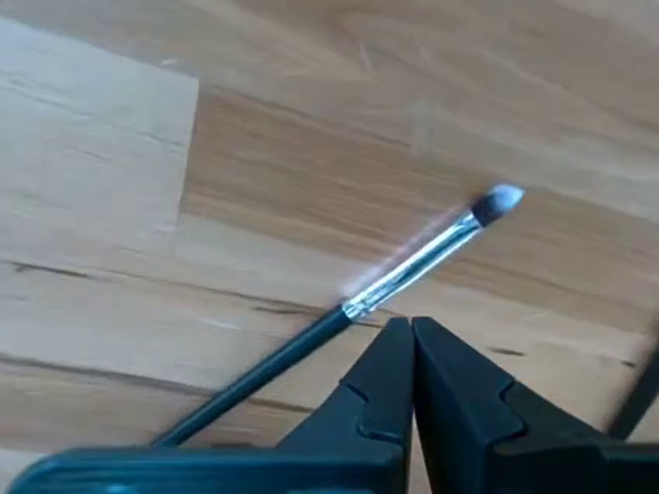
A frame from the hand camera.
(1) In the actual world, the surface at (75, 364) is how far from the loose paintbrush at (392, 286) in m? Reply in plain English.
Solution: The actual distance between the surface at (75, 364) and the loose paintbrush at (392, 286) is close to 0.092 m.
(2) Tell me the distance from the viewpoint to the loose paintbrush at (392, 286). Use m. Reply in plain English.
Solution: The distance from the camera to the loose paintbrush at (392, 286) is 0.131 m.
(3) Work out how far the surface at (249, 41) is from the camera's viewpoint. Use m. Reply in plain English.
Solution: The distance from the camera to the surface at (249, 41) is 0.100 m.
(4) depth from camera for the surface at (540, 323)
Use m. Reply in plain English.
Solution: The surface at (540, 323) lies at roughly 0.137 m from the camera.
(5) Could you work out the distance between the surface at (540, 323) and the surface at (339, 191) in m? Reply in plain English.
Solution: The surface at (540, 323) and the surface at (339, 191) sit about 0.069 m from each other.
